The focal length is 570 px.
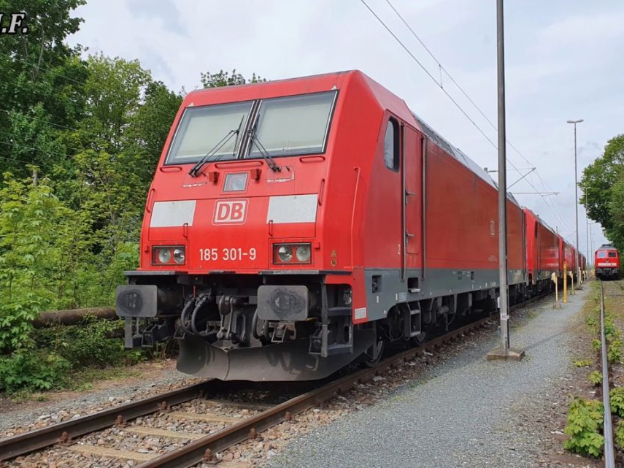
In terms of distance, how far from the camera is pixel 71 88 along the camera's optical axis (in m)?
26.2

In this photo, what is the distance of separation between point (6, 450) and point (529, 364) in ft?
22.7

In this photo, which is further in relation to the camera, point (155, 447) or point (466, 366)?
point (466, 366)

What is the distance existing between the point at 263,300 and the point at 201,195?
1619mm

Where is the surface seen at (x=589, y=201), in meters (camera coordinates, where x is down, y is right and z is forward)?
(-3.59, 30.27, 60.46)

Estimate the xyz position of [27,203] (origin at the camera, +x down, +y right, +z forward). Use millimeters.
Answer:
(-407, -3768, 7668)

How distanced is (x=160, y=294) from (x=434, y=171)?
444 centimetres

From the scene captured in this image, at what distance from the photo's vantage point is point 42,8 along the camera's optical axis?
23.9 meters

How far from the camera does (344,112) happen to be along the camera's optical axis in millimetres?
6049

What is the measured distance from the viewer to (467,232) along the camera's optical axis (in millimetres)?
10191

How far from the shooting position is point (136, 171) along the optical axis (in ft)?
76.8

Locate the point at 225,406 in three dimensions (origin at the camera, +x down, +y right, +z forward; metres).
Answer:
(1.83, -0.91, 6.04)

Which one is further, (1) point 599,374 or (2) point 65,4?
(2) point 65,4

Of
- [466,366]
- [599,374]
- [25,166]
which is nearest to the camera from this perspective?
[599,374]

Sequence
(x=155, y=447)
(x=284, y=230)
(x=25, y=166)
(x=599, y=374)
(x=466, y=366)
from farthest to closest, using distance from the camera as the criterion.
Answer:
1. (x=25, y=166)
2. (x=466, y=366)
3. (x=599, y=374)
4. (x=284, y=230)
5. (x=155, y=447)

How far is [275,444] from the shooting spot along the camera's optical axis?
481 cm

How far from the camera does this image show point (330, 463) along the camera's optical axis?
4.36 meters

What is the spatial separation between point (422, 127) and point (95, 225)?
6.56 m

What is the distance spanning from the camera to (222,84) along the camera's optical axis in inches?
1113

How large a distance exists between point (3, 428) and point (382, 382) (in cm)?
414

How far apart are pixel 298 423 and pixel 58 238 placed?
4.81m

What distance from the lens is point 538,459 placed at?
443cm

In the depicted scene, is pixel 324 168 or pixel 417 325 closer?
pixel 324 168
